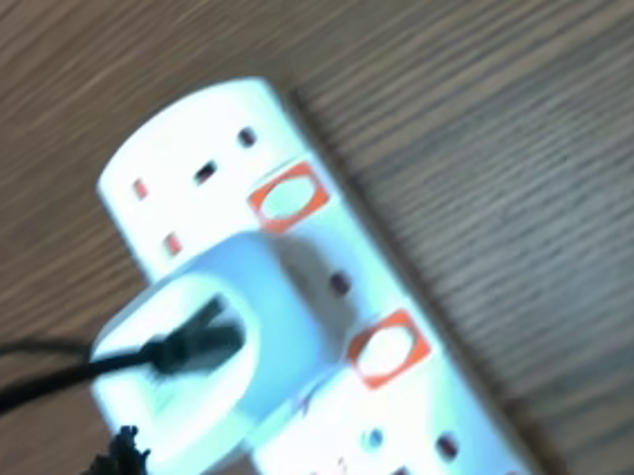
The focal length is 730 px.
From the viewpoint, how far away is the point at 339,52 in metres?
0.242

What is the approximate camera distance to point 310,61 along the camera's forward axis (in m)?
0.246

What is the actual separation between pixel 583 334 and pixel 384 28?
116 millimetres

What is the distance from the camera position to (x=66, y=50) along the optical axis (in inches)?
11.43

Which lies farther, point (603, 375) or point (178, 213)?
point (178, 213)

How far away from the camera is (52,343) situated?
0.283 metres

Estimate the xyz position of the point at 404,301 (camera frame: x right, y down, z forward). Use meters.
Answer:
(0.026, 0.018, 0.209)

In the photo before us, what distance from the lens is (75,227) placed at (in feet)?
0.927

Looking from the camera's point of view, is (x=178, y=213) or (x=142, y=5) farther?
(x=142, y=5)

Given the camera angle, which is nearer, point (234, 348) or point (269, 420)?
point (234, 348)

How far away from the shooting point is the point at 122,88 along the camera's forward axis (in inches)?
10.94

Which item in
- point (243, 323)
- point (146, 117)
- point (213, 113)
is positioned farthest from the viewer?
point (146, 117)

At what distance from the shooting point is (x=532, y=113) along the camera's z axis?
21.3 centimetres

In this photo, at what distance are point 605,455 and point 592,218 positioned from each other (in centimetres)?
6.8

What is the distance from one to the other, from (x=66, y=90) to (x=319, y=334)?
16.0 cm

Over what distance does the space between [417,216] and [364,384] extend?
5.6 centimetres

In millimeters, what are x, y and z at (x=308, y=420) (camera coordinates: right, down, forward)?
(-2, 51, 207)

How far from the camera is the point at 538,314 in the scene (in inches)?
8.19

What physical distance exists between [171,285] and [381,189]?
0.075 meters

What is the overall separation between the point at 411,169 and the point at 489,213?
1.15 inches

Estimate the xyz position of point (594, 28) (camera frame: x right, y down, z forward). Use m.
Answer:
(0.083, -0.062, 0.206)

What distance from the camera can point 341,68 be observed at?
24.1cm

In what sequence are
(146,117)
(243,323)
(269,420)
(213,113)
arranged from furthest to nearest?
(146,117) > (213,113) > (269,420) > (243,323)
